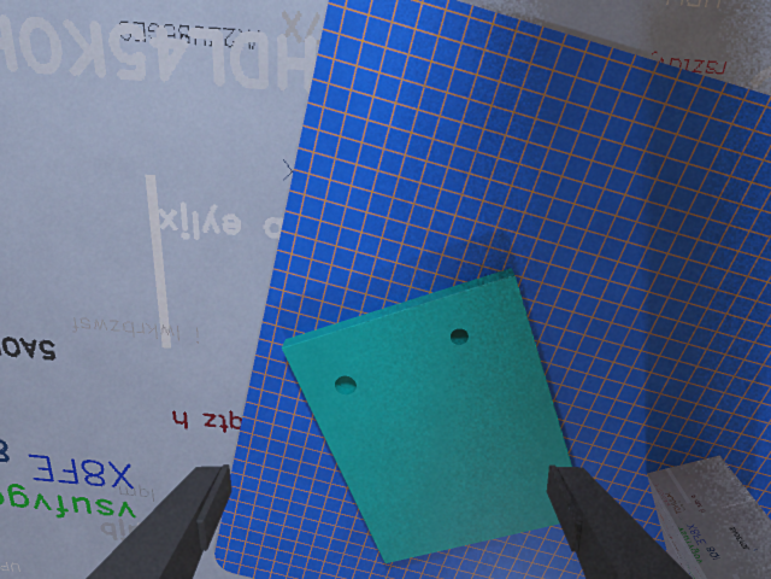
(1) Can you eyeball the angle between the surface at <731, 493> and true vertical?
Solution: 0 deg.
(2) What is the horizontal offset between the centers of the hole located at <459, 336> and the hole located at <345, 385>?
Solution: 6.7 cm.
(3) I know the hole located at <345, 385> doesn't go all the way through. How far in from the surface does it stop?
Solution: 0.6 cm.
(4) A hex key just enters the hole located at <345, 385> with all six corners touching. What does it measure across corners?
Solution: 1.2 cm.
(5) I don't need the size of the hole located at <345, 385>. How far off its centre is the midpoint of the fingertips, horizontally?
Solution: 6.6 cm.
